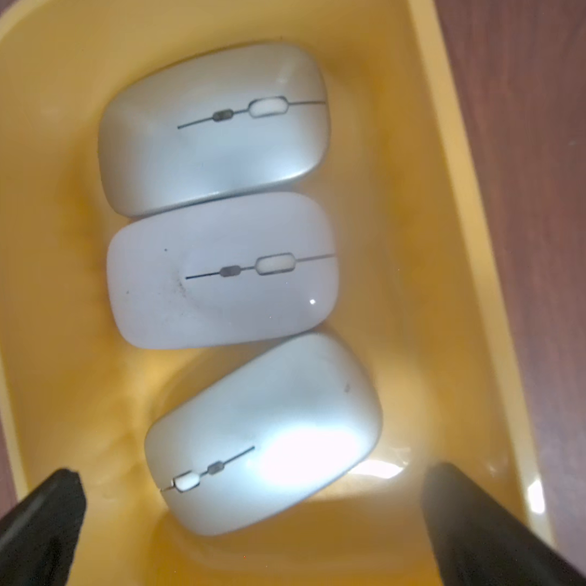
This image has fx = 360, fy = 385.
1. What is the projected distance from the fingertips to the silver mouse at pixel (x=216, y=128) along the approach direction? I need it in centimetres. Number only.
9.5
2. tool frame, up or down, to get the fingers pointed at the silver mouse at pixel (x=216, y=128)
up
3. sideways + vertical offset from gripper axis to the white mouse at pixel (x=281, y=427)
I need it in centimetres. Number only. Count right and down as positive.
[1.0, 3.0]
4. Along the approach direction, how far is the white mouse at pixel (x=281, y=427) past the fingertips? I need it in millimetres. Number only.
41
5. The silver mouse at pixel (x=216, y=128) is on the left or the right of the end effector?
left
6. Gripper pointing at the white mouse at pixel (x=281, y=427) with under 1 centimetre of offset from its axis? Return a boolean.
false
